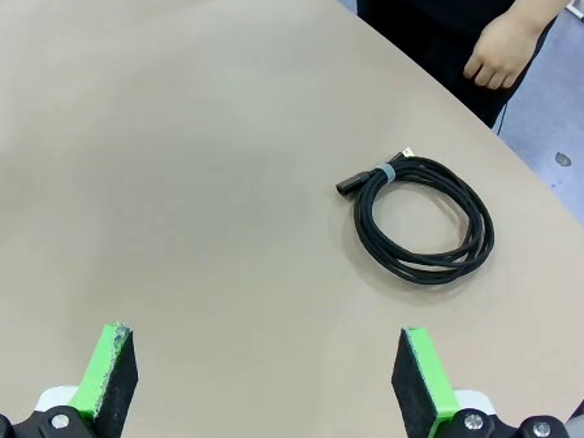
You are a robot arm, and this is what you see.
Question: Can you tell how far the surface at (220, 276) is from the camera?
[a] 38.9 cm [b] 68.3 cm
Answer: a

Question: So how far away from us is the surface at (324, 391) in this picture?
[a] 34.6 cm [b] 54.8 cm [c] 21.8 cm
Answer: a

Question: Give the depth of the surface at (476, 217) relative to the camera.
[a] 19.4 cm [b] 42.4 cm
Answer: b

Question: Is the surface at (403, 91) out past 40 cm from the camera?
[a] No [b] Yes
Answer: b

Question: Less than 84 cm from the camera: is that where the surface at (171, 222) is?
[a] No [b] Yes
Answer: b

